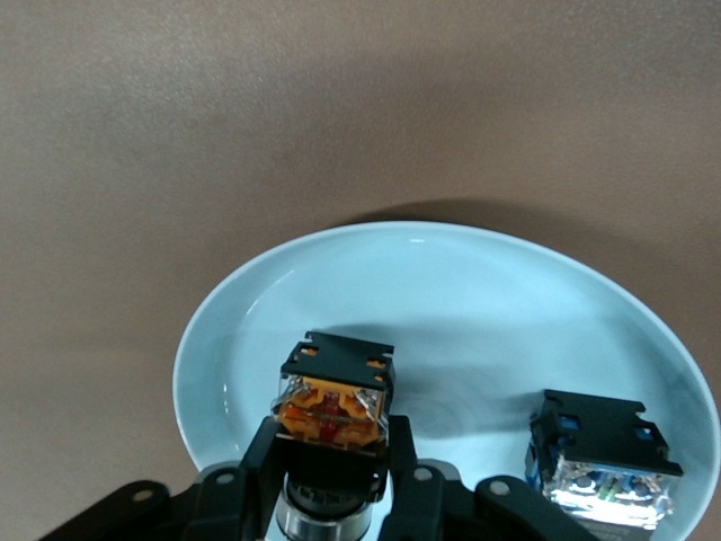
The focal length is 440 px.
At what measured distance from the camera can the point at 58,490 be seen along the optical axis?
248 millimetres

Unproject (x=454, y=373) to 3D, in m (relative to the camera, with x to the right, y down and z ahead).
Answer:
(0.031, 0.034, 0.151)

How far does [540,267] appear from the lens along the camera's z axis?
0.122 m

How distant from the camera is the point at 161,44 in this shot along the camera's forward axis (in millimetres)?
122

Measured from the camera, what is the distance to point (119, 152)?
0.461ft

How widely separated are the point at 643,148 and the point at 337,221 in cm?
8.5

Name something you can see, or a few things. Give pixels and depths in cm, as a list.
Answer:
- shallow pale-blue round plate (451, 283): 13.4 cm
- orange switch (335, 411): 13.4 cm

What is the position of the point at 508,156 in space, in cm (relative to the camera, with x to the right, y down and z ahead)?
(3.9, -3.2, 11.8)

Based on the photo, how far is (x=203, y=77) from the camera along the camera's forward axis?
0.407 feet

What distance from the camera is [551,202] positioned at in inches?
4.76

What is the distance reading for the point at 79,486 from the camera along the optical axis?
0.794 ft

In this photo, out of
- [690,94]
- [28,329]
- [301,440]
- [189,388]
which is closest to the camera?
[690,94]

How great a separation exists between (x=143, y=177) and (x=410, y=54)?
0.307 ft

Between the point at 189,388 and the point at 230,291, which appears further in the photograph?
the point at 189,388

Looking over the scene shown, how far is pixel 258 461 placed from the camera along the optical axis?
129 millimetres

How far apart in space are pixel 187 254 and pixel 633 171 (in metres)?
0.140

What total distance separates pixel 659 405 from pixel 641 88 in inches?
3.81

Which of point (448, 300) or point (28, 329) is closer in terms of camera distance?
point (448, 300)
